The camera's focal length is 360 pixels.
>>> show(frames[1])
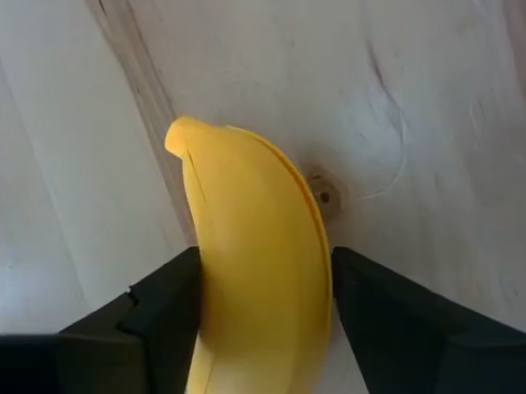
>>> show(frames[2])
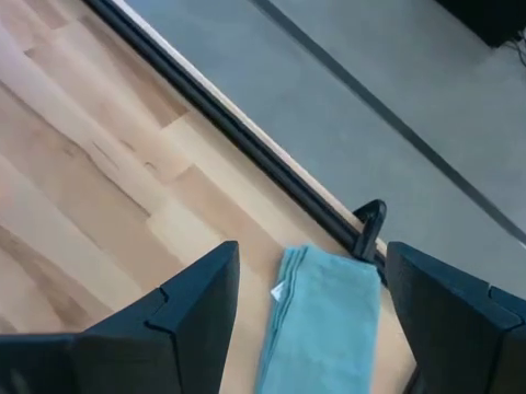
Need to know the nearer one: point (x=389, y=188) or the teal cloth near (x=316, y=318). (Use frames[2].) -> The teal cloth near (x=316, y=318).
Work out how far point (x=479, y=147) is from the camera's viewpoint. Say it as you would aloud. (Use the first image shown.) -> Ten centimetres.
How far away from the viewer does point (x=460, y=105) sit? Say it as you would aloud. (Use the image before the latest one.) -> Eleven centimetres.
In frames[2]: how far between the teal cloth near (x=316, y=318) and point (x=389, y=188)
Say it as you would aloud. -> One hundred thirty-two centimetres.
